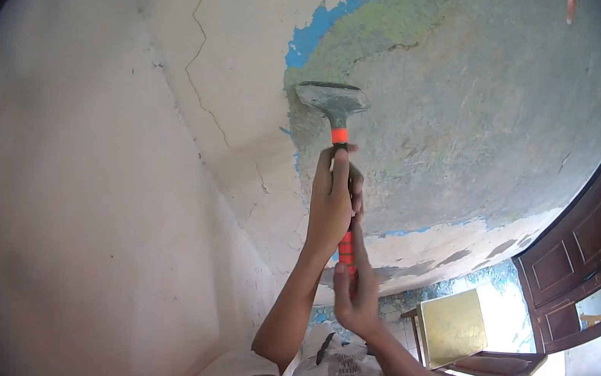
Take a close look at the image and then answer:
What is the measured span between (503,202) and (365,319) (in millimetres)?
726

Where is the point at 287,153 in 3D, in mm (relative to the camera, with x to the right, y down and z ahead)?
(-23, -60, 415)

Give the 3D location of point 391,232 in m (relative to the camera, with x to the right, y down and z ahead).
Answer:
(0.279, 0.134, 0.674)

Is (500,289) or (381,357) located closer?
(381,357)

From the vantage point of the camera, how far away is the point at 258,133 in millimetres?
376

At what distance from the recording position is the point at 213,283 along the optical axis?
37.7 cm

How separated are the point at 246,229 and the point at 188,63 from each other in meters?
0.445

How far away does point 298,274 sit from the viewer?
0.296m

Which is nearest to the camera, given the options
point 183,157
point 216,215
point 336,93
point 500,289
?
point 336,93

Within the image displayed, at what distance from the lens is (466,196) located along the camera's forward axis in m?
0.560

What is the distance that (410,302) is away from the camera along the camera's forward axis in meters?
1.374

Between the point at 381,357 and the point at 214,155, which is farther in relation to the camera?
the point at 214,155

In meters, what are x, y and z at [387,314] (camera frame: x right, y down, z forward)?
(0.581, 0.849, 1.339)

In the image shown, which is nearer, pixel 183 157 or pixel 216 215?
pixel 183 157

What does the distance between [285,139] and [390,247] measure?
56.3cm

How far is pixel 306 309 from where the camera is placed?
1.029ft

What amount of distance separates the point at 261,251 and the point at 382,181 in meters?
0.434

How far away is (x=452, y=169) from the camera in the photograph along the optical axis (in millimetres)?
467

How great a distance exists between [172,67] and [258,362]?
450mm

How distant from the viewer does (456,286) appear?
137.7 centimetres

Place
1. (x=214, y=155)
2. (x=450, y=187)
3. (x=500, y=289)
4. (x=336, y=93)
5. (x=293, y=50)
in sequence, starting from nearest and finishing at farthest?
(x=293, y=50), (x=336, y=93), (x=214, y=155), (x=450, y=187), (x=500, y=289)

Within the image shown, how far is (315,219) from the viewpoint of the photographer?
0.952ft

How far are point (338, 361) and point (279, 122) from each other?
0.495m
